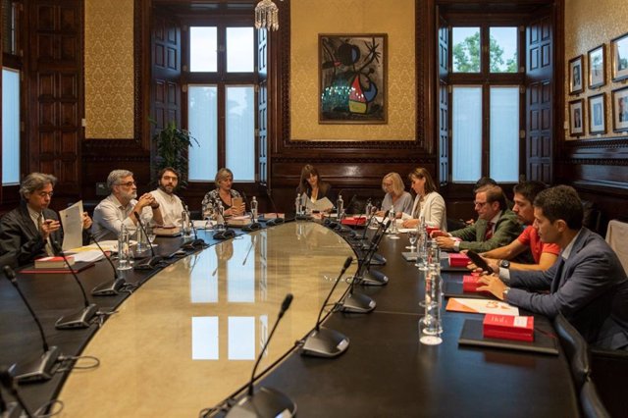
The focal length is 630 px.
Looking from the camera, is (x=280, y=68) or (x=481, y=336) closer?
(x=481, y=336)

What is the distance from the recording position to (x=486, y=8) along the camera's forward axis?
8961 mm

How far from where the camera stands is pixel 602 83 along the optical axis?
23.7 feet

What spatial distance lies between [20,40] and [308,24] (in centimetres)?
376

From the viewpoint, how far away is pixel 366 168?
880 centimetres

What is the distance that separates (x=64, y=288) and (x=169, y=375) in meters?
1.38

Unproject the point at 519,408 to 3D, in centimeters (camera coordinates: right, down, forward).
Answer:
(51, 50, 158)

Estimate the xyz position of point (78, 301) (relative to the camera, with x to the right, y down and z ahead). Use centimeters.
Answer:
(-103, 41, 278)

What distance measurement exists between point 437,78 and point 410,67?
0.40 metres

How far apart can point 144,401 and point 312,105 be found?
741 cm

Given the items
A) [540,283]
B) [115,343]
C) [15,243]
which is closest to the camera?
[115,343]

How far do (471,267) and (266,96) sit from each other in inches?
233

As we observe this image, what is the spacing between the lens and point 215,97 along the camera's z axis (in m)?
9.56

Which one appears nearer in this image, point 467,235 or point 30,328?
point 30,328

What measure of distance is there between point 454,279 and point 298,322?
1.09m

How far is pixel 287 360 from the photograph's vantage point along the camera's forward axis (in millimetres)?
1949

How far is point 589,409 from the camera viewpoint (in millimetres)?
1484

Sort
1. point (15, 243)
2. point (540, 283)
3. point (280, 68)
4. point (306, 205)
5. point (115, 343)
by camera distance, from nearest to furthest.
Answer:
point (115, 343) → point (540, 283) → point (15, 243) → point (306, 205) → point (280, 68)

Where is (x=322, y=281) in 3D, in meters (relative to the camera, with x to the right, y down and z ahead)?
(0.04, 0.38, 3.38)

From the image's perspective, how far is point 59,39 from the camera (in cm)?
838

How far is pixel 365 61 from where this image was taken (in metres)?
8.78

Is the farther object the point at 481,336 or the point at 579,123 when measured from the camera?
the point at 579,123

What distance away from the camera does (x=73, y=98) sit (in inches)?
334
